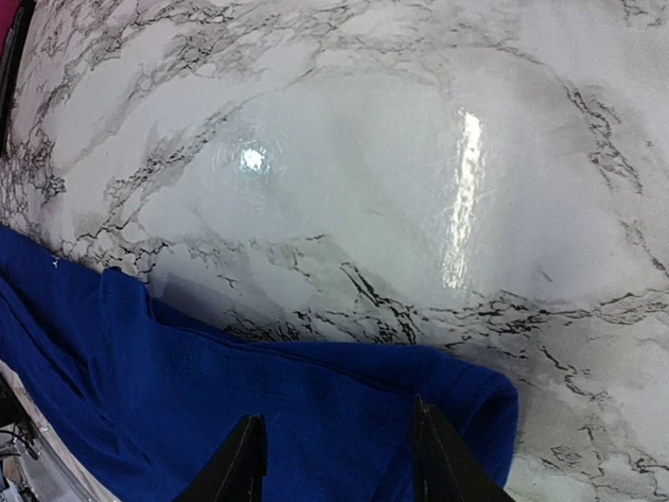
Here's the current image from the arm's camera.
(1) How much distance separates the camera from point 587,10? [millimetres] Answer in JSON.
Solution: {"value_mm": 88}
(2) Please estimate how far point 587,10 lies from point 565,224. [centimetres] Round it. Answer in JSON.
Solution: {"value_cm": 8}
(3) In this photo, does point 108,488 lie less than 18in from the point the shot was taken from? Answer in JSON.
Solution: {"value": true}
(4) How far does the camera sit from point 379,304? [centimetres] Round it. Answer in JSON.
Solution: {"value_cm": 13}
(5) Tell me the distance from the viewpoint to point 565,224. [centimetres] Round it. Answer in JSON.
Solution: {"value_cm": 10}
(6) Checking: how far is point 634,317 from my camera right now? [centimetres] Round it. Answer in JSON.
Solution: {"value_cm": 9}
